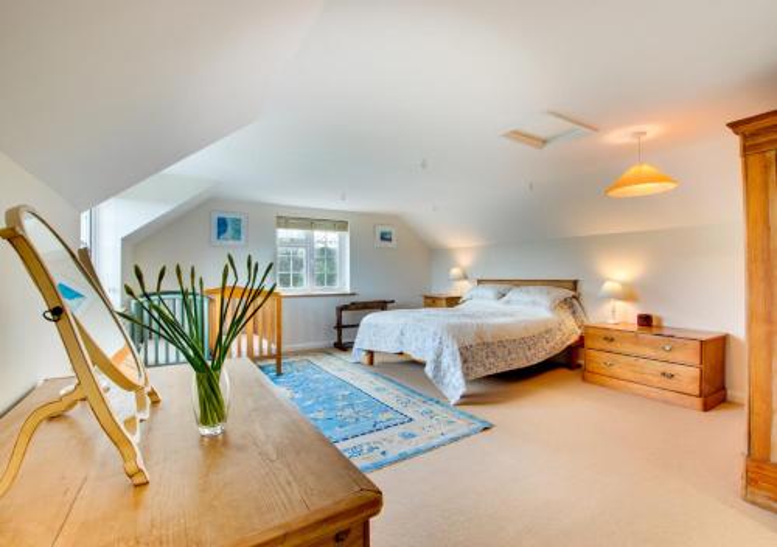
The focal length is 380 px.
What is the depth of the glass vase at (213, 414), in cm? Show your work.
Endpoints: (217, 372), (219, 435)
True span ~ 16.0 cm
Span in pixels = sqrt((219 - 217)**2 + (435 - 372)**2) = 63 px
Distance from the camera = focal length * true span / span in pixels = 380 * 16.0 / 63 = 96.5 cm
